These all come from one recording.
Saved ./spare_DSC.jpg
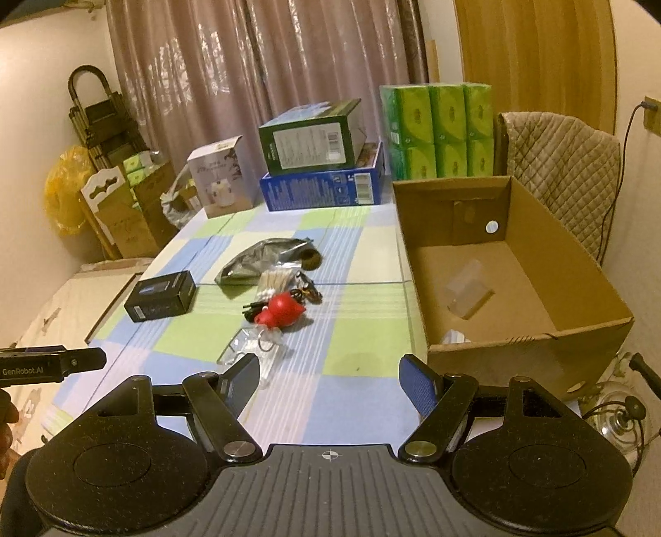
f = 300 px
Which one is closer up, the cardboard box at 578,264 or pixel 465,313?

the cardboard box at 578,264

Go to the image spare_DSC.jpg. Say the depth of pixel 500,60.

about 20.4 inches

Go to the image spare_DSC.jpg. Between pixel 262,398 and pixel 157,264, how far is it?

about 18.9 inches

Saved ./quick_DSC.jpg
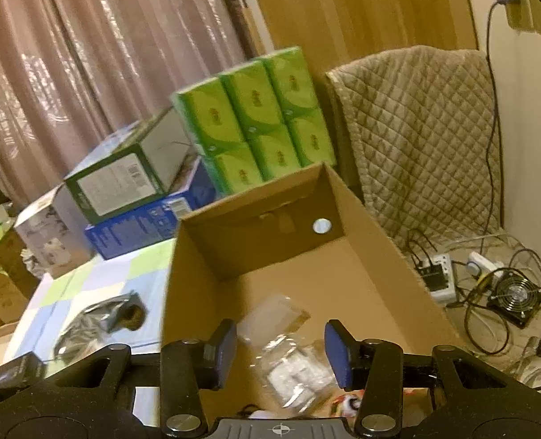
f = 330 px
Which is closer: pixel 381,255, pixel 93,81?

pixel 381,255

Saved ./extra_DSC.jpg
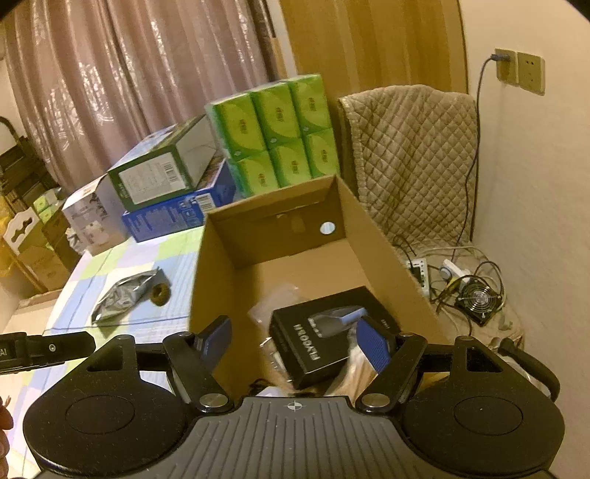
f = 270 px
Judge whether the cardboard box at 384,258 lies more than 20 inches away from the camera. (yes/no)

no

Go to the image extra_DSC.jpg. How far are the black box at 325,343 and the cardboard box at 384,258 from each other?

about 4.4 inches

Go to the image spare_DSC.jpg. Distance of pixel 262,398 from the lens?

about 13.6 inches

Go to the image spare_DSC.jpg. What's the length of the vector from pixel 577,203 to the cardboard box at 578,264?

about 23.0 inches

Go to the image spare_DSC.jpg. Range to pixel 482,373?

about 8.7 inches

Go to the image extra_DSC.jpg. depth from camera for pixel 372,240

about 12.7 inches

